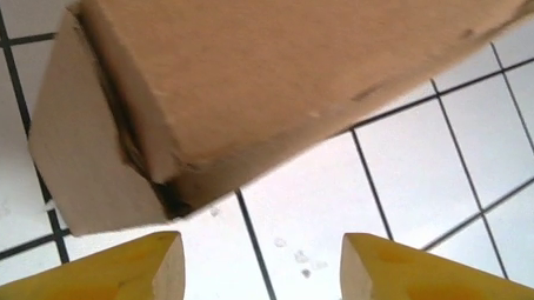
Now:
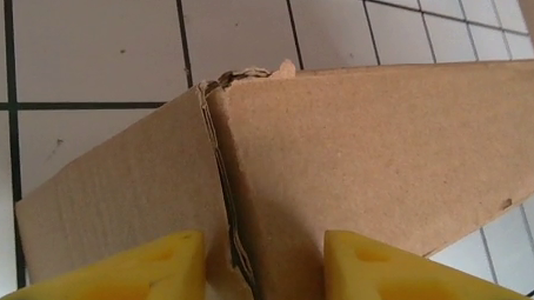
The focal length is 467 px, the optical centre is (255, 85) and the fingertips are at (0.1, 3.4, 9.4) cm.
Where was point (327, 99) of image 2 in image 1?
out of view
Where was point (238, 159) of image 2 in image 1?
[114, 35]
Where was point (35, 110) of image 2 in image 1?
[29, 43]
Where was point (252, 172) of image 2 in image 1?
[134, 43]
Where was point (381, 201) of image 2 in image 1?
[301, 49]
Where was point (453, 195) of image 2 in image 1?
[394, 34]
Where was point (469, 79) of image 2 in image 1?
out of view
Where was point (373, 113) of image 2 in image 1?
out of view
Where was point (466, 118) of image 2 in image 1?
out of view
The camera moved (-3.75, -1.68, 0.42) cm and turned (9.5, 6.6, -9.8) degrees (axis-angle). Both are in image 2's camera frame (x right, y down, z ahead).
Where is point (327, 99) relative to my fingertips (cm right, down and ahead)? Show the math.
Same point in image 1: out of view, so can't triangulate
Estimated depth ≈ 11.8 cm
Right of the camera = (x − centre x) × depth ÷ focal length = (327 − 255) × 11.8 ÷ 467 = 1.8 cm
Down from the camera = (y − centre y) × depth ÷ focal length = (99 − 85) × 11.8 ÷ 467 = 0.4 cm
From the fingertips = (right, down, depth) − fingertips = (1.8, 0.4, 11.8) − (0.1, 3.4, 9.4) = (1.7, -3.0, 2.4) cm
Between the fingers? no
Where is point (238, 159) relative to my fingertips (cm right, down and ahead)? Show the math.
Same point in image 1: (114, 35)
Lens distortion: small
Without the rotation = (114, 35) rotated by (-9.5, -6.6, 9.8) degrees = (59, 83)
Parallax in x = 59 − 238 = -179 px
Pixels from centre = 59 − 255 = -196 px
Depth = (focal length × move right − pixels from centre × move ahead) ÷ parallax = (467 × (-3.75) − (-196) × 0.42) ÷ (-179) = (-1751.25 − (-82.32)) ÷ (-179) = -1668.93 ÷ (-179) = 9.3 cm
Right of the camera = (x − centre x) × depth ÷ focal length = (238 − 255) × 9.3 ÷ 467 = -0.3 cm
Down from the camera = (y − centre y) × depth ÷ focal length = (159 − 85) × 9.3 ÷ 467 = 1.5 cm
From the fingertips = (right, down, depth) − fingertips = (-0.3, 1.5, 9.3) − (0.1, 3.4, 9.4) = (-0.4, -1.9, -0.1) cm
Between the fingers? maybe
